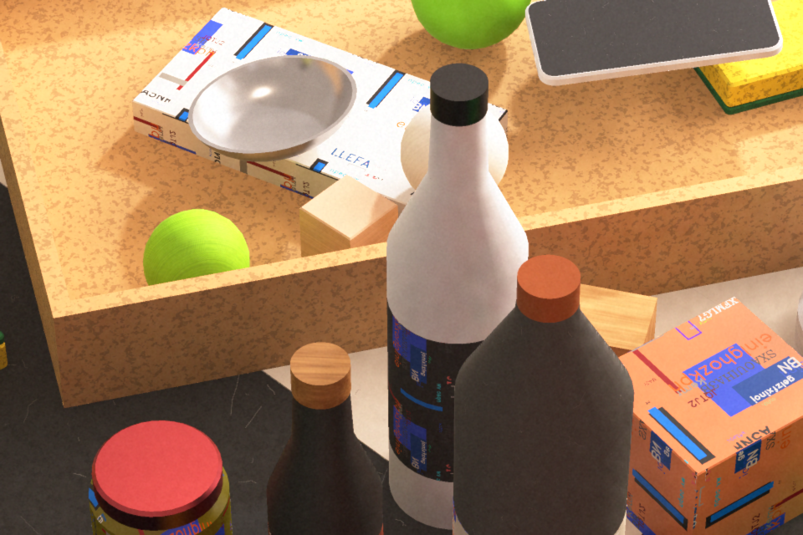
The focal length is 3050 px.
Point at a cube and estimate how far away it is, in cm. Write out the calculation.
Location: (345, 218)
Edges: (300, 220), (393, 203)
Size in the image = sqrt((393 - 300)^2 + (220 - 203)^2) = 95 px
True size ≈ 5.8 cm
Depth = focal length * true size / size in the image = 3050 * 5.8 / 95 = 186.2 cm
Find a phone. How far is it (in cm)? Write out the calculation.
Location: (646, 36)
Edges: (531, 45), (774, 13)
Size in the image = sqrt((774 - 531)^2 + (45 - 13)^2) = 245 px
True size ≈ 15.8 cm
Depth = focal length * true size / size in the image = 3050 * 15.8 / 245 = 196.7 cm
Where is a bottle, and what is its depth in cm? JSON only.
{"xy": [323, 456], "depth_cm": 153.0}
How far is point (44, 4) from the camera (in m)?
2.07
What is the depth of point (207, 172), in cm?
194.8
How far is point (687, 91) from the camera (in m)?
2.00
